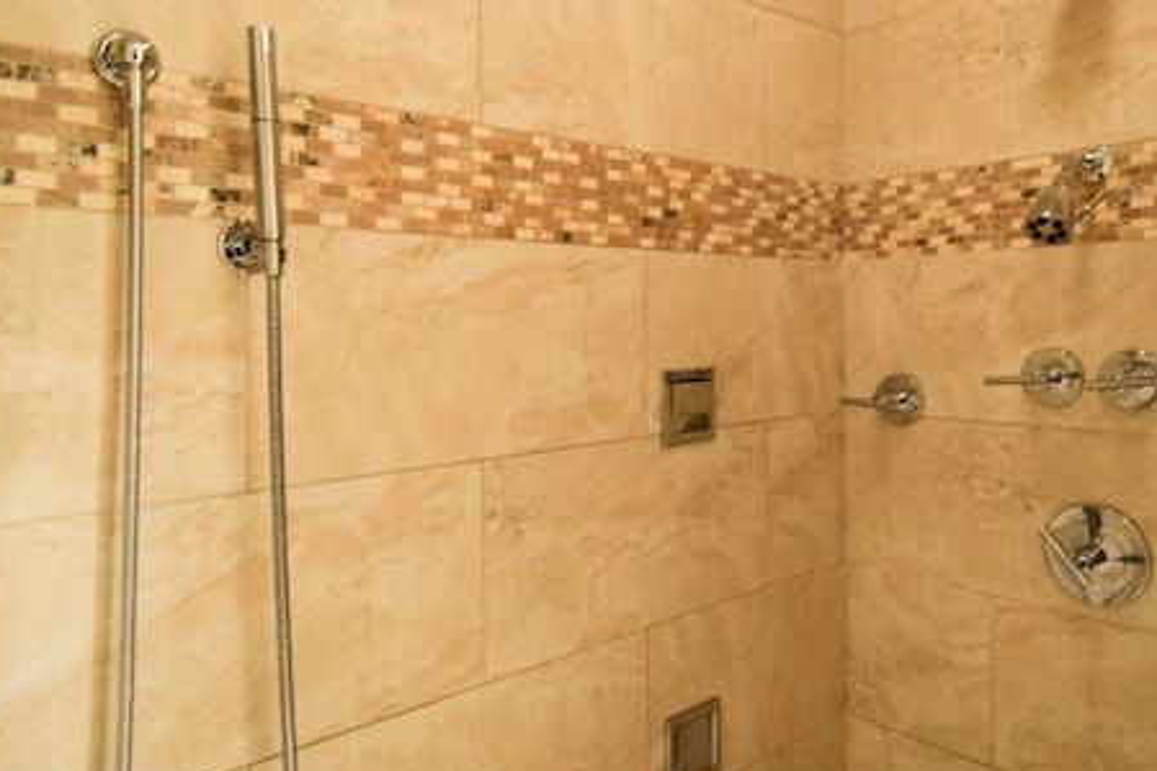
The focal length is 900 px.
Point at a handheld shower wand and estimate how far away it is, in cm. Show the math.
Location: (266, 150)
Endpoints: (258, 27), (274, 277)
Size in pixels = √((274 - 258)² + (277 - 27)²) = 251 px
Real size ≈ 26.3 cm
Depth = focal length × real size / size in pixels = 900 × 26.3 / 251 = 94.3 cm
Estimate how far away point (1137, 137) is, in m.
1.368
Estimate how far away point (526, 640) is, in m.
1.223
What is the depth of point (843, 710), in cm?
171.8
